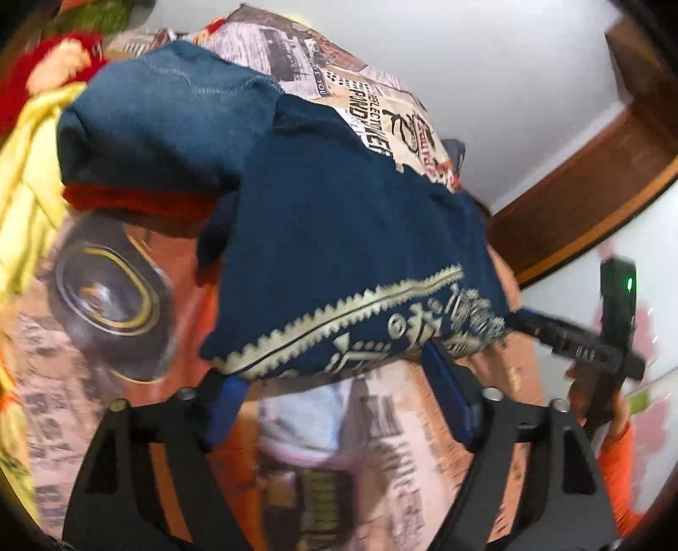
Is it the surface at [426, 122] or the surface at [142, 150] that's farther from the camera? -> surface at [426, 122]
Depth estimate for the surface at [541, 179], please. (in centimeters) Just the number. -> 157.6
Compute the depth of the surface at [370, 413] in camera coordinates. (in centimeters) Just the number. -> 15.0
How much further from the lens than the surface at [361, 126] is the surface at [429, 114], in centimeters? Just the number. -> 96.9
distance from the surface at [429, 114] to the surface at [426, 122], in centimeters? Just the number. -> 100.6
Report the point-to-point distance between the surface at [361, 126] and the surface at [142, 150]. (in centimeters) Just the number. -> 34.4
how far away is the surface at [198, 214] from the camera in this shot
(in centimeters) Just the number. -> 23.3
